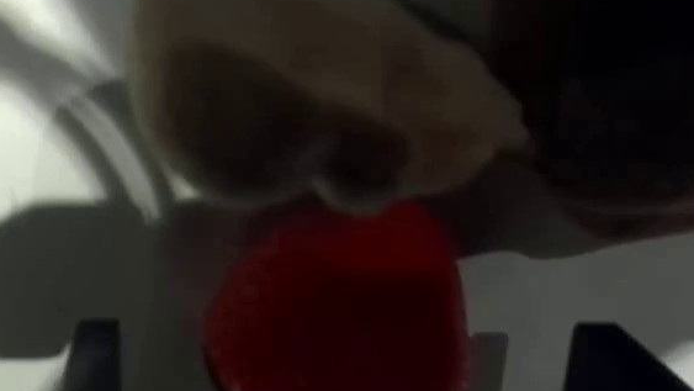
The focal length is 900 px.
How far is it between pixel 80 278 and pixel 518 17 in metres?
0.09

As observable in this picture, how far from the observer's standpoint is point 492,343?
19.8 centimetres

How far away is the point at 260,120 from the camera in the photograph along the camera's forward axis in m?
0.10

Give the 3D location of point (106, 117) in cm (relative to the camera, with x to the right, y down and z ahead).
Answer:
(-4.4, -1.5, 16.4)

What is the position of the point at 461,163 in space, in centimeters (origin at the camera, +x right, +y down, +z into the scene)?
(1.4, -0.4, 12.0)

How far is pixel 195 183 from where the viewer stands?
0.10 metres

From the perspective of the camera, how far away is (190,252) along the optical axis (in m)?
0.18

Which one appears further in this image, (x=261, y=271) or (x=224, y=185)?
(x=261, y=271)

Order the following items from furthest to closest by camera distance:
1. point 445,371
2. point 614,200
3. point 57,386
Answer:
1. point 57,386
2. point 445,371
3. point 614,200

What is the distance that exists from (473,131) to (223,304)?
0.208 feet

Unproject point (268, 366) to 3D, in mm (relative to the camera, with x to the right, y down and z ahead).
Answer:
(-13, 29, 151)

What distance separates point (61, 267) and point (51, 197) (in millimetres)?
14

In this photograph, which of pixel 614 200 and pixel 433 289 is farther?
pixel 433 289

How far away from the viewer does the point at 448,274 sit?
0.522 feet

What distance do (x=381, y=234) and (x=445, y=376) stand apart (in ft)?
0.09

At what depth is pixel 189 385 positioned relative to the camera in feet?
0.61

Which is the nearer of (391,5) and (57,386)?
(391,5)

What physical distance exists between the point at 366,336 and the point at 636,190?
47 mm

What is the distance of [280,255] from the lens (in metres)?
0.16

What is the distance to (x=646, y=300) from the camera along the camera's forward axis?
20.3 cm

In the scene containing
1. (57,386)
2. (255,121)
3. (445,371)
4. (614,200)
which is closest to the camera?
(255,121)

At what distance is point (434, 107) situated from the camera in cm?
11.7
